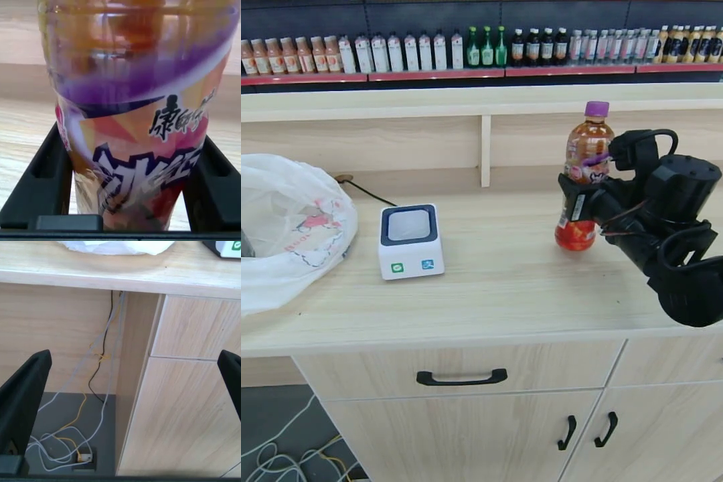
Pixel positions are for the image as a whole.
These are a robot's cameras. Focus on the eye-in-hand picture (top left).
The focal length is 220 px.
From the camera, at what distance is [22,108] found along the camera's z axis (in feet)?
1.029

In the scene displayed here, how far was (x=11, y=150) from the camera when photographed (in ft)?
0.819

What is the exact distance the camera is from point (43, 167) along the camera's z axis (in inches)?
3.36

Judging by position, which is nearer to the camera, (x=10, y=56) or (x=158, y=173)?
(x=158, y=173)

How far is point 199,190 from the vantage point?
0.272ft

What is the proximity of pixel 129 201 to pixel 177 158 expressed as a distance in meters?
0.025

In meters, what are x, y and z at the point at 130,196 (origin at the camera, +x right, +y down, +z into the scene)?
(0.004, 0.028, 0.082)

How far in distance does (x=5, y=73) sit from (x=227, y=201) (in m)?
0.443

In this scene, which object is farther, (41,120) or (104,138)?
(41,120)

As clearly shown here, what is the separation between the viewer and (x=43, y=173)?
8.3 cm

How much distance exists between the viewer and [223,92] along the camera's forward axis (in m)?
0.330

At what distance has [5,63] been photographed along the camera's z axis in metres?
0.444

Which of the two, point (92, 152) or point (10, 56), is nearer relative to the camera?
point (92, 152)

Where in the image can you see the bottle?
[139, 114]

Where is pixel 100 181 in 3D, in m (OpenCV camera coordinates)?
(-0.007, 0.022, 0.081)

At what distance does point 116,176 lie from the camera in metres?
0.076

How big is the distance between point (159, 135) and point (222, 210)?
0.030 metres

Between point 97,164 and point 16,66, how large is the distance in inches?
16.91
